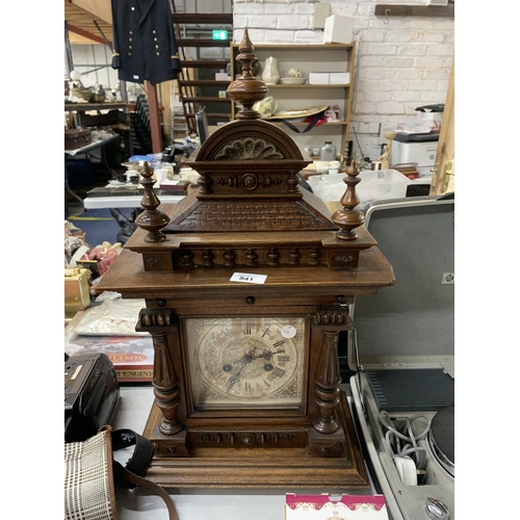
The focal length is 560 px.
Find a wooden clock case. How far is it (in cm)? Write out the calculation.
Location: (293, 287)
Edges: (247, 34), (259, 487)
Apparent size = sqrt((259 - 247)^2 + (487 - 34)^2) = 453 px
True size: about 59.0 cm
Distance = focal length * true size / apparent size = 560 * 59.0 / 453 = 72.9 cm
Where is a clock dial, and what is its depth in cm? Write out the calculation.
Location: (247, 362)
Edges: (190, 361), (302, 362)
Apparent size = sqrt((302 - 190)^2 + (362 - 361)^2) = 112 px
True size: about 15.5 cm
Distance = focal length * true size / apparent size = 560 * 15.5 / 112 = 77.5 cm
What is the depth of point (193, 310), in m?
0.747
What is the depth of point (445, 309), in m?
0.916
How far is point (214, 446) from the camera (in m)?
0.821
